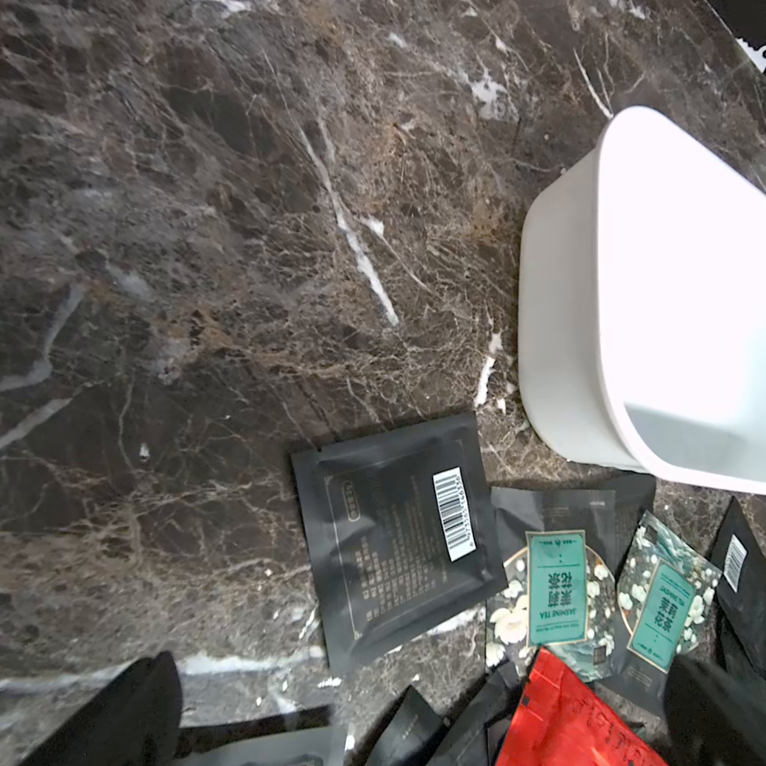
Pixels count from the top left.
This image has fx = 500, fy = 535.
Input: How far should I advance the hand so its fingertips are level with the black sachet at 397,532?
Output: 9.4cm.
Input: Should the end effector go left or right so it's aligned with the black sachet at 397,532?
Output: Left.
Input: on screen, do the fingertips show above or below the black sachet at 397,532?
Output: Below.
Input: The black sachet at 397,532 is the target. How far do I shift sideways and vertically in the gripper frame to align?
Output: Left: 1.5cm; down: 4.5cm.
